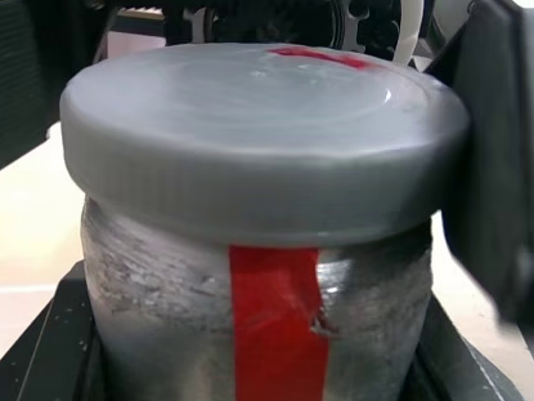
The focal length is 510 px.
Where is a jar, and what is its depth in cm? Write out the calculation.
Position in the image: (260, 400)
Edges: (90, 293), (429, 293)
Size in the image = 429 - 90 = 339 px
Actual size ~ 4.2 cm
Depth = focal length * actual size / size in the image = 510 * 4.2 / 339 = 6.3 cm
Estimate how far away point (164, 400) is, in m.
0.06
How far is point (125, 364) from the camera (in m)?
0.07
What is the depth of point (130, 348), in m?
0.06
